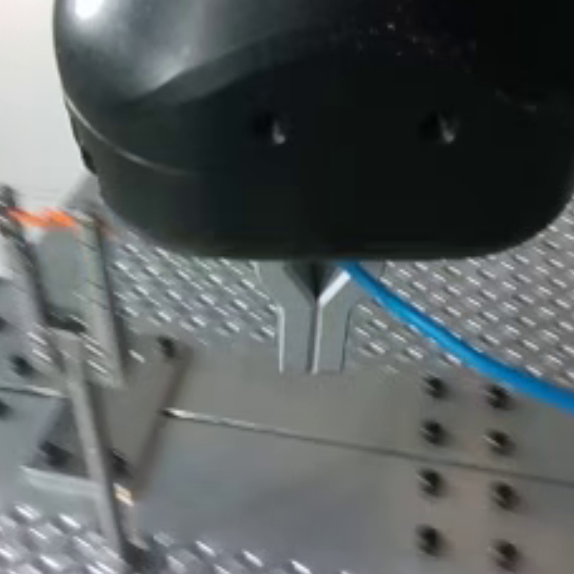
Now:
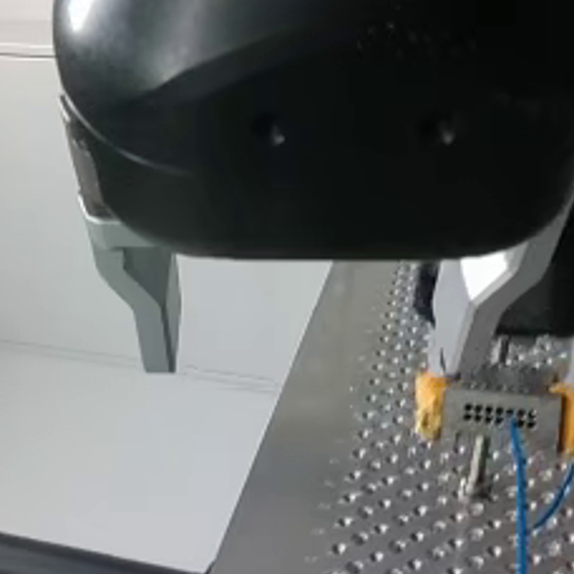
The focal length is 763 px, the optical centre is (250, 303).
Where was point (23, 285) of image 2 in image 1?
out of view
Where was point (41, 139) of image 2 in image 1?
out of view
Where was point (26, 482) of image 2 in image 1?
out of view
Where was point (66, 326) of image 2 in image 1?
out of view
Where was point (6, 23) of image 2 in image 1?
out of view
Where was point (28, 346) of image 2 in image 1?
out of view
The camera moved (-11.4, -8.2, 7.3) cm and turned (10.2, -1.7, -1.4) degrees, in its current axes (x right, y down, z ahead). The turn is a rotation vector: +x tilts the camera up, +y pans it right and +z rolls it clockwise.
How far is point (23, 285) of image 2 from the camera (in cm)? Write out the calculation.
Same point in image 1: out of view, so can't triangulate
Depth by eye: about 178.4 cm
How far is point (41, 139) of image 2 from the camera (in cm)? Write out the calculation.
Same point in image 1: out of view, so can't triangulate
Depth by eye: about 158.7 cm
